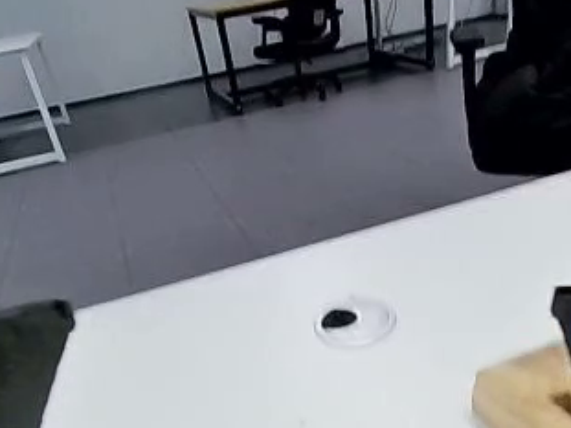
**Compute the depth of pixel <230, 338> in camera coordinates. Answer in mm.**
approx. 385 mm

**Compute the depth of pixel <544, 349> in camera coordinates. Answer in mm.**
approx. 288 mm

**Compute the depth of pixel <313, 338> in camera coordinates. Answer in mm.**
approx. 373 mm

